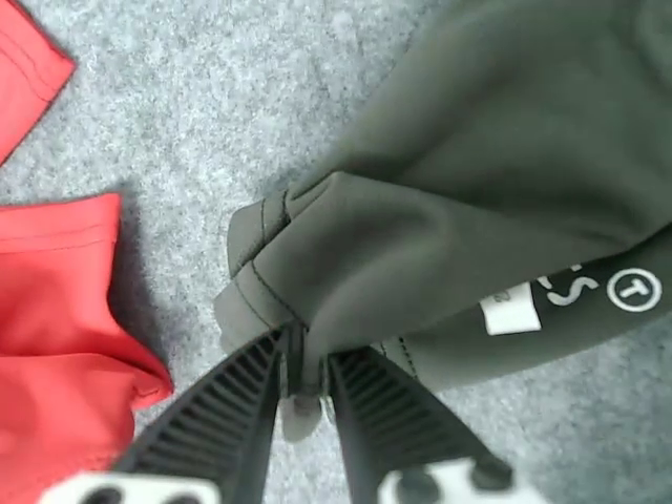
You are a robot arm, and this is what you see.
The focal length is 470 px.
[INFO] the surface at (x=432, y=421) camera range: 9.2cm
[INFO] camera-to-white label located at (x=510, y=310) distance: 13.6cm
[INFO] the surface at (x=47, y=26) camera distance: 17.5cm
